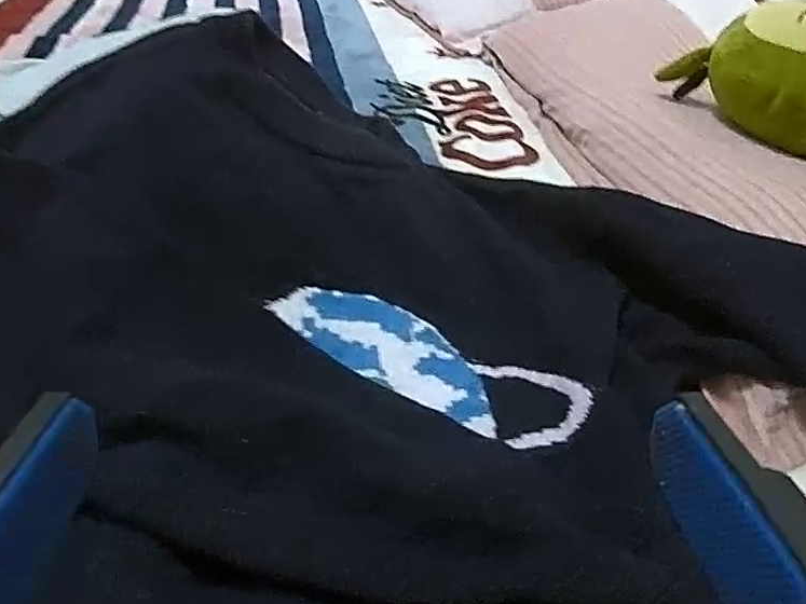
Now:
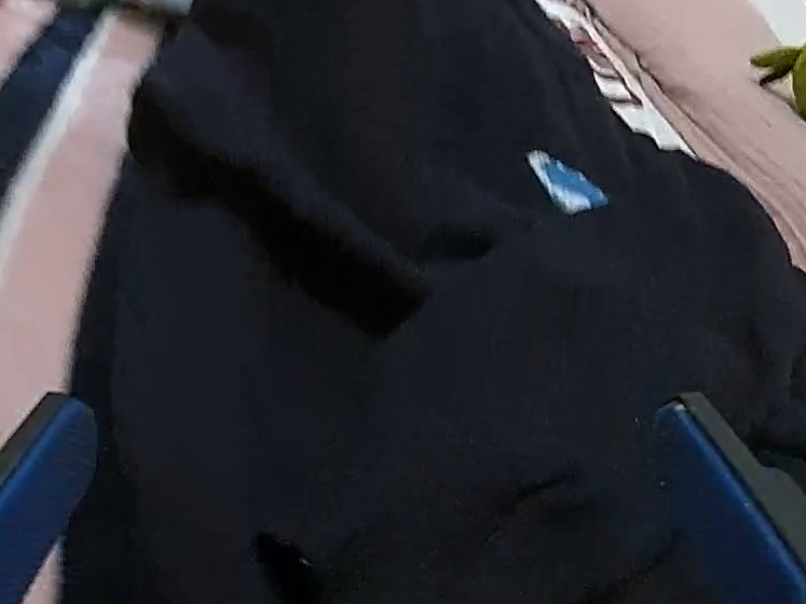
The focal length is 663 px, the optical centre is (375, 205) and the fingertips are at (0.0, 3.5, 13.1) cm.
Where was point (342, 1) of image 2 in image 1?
[67, 182]
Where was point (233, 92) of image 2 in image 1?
out of view
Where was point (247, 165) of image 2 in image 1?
out of view
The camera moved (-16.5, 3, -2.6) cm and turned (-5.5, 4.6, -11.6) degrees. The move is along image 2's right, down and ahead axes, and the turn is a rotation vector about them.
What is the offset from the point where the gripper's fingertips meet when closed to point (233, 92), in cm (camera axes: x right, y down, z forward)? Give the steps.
Same point in image 1: out of view, so can't triangulate
Depth by eye ~ 27.4 cm
Right of the camera ~ -6.0 cm
Down from the camera ~ -4.8 cm
Offset = (right, down, depth) - fingertips = (-6.0, -4.8, 27.4) - (0.0, 3.5, 13.1) = (-6.0, -8.3, 14.3) cm
If I closed now, would that point be between the fingertips? no
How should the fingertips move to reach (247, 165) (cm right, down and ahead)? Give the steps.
Same point in image 1: out of view, so can't triangulate
Depth by eye ~ 24.0 cm
Right of the camera = (x - centre x) * depth / focal length = (247 - 375) * 24.0 / 663 = -4.6 cm
Down from the camera = (y - centre y) * depth / focal length = (165 - 205) * 24.0 / 663 = -1.4 cm
Offset = (right, down, depth) - fingertips = (-4.6, -1.4, 24.0) - (0.0, 3.5, 13.1) = (-4.6, -4.9, 10.9) cm
If I closed now, would that point be between the fingertips? no
